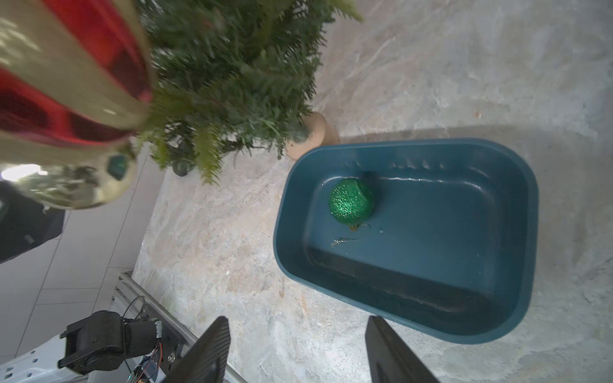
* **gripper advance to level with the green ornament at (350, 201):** 6.9 inches.
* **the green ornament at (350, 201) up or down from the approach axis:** Down.
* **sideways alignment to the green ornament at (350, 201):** Right by 2.5 inches.
